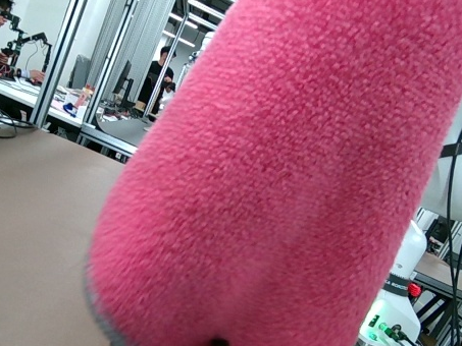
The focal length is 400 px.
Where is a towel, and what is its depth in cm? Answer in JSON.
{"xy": [294, 166], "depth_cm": 12.9}
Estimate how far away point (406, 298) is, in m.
0.76
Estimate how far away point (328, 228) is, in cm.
14.0
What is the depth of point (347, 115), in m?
0.13
